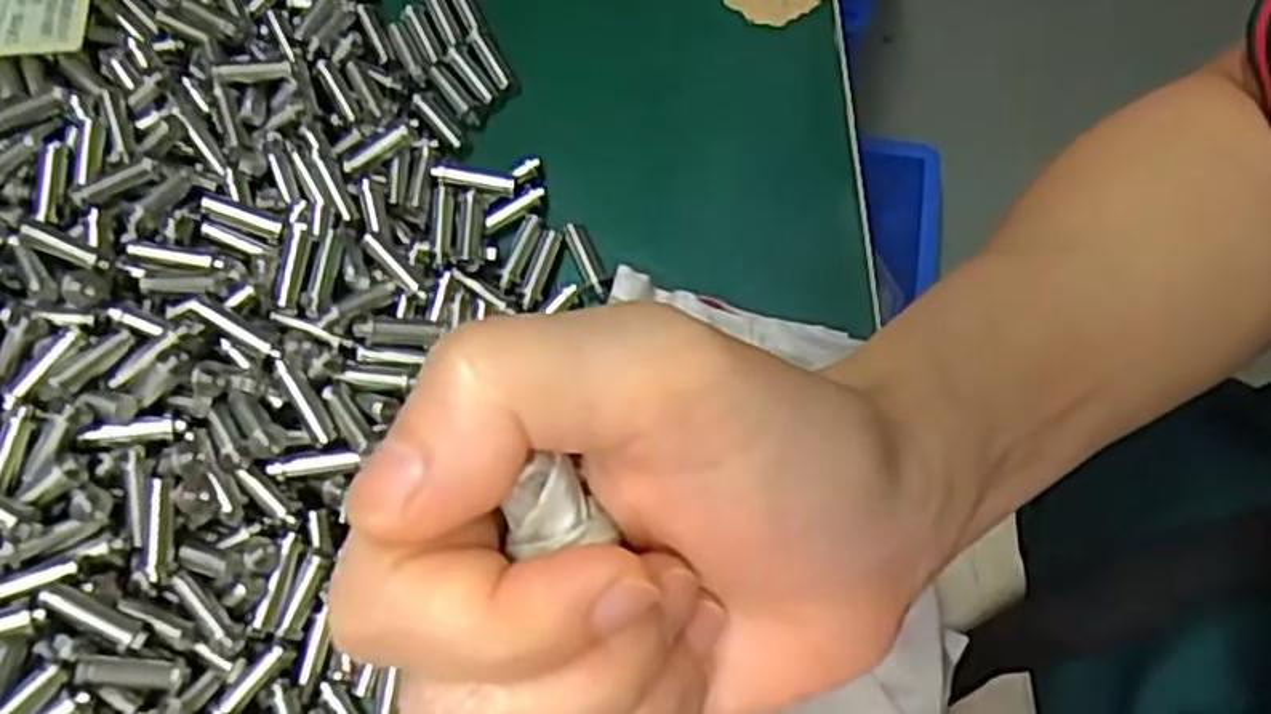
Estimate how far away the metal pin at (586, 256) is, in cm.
24.6
